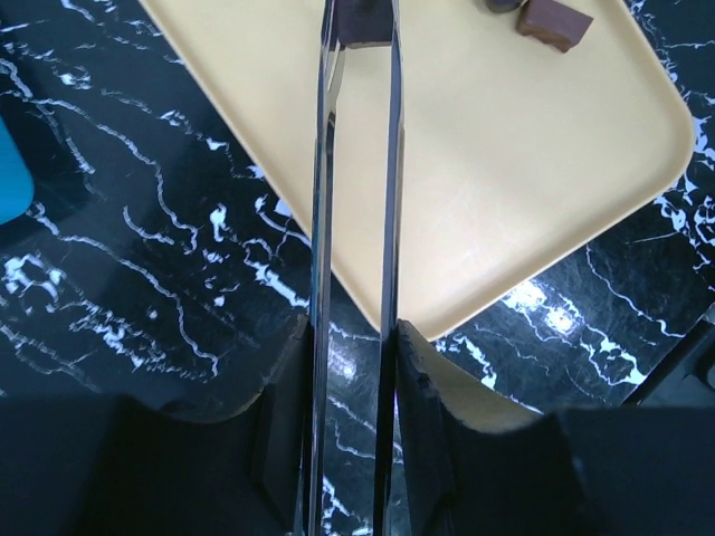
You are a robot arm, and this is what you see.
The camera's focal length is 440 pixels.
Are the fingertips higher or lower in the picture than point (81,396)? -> higher
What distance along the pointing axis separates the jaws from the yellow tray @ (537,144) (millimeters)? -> 147
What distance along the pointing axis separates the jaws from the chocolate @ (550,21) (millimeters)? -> 177
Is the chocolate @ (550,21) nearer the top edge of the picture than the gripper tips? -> yes
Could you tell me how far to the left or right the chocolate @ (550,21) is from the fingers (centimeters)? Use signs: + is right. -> 10.6
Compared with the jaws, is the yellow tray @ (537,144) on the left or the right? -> right
